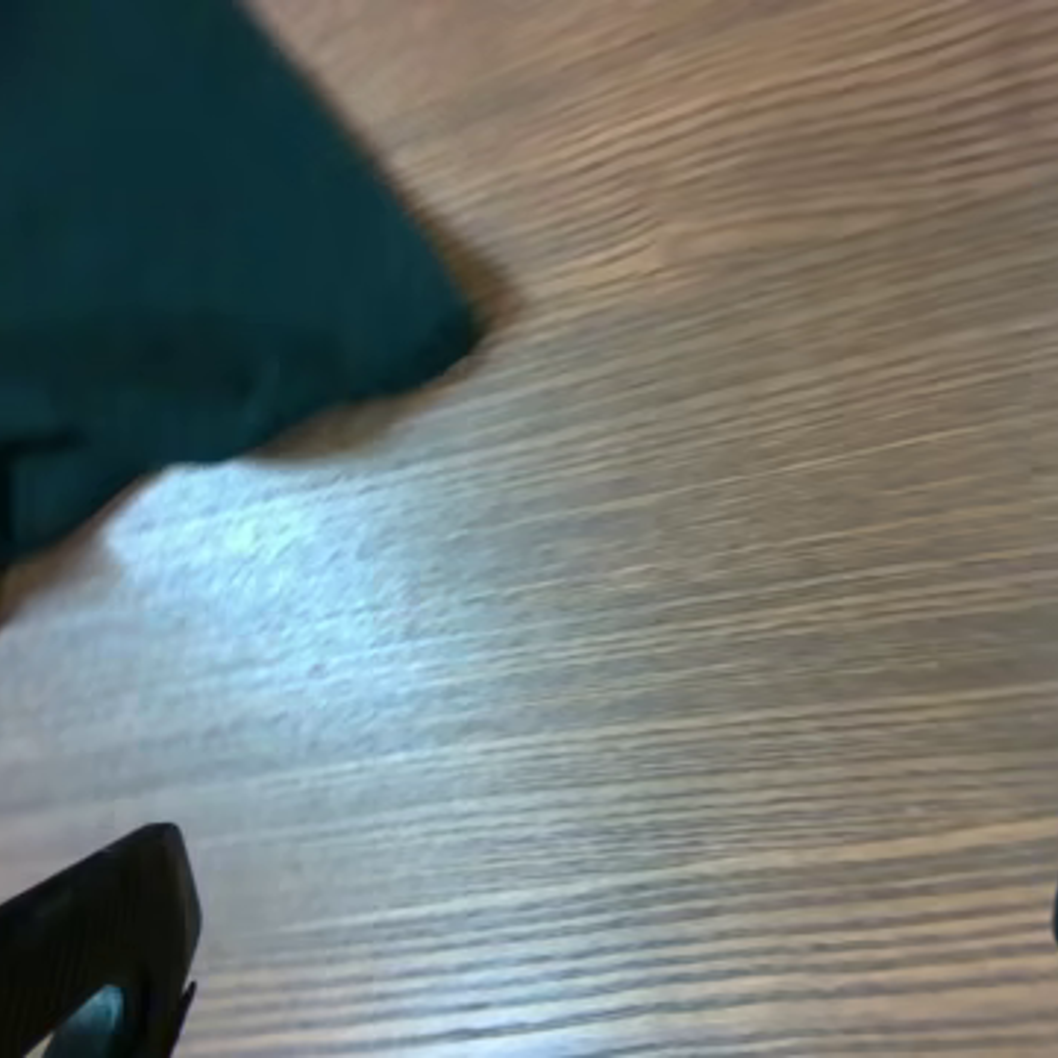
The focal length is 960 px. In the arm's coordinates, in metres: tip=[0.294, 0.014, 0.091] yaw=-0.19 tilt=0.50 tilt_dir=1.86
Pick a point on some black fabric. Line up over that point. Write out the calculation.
Black fabric: at (77, 263)
Going straight down, the gripper lands at: (773, 704)
Error right in the image ≈ -0.178 m
Error up in the image ≈ 0.103 m
Image right, in the arm's axes = (cos(yaw), sin(yaw)) = (cos(-0.19), sin(-0.19)) = (0.982, -0.189)
Image up, in the arm's axes = (-sin(yaw), cos(yaw)) = (0.189, 0.982)
Move = error right × image right + error up × image up = -0.178 × (0.982, -0.189) + 0.103 × (0.189, 0.982) = (-0.155, 0.135) m
Target = tip + move = (0.294, 0.014) + (-0.155, 0.135) = (0.139, 0.149) m
Distance to move = √((-0.155)² + 0.135²) = 0.206 m
Lined up already (within 0.02 m)? 0.206 ≥ 0.02, so no
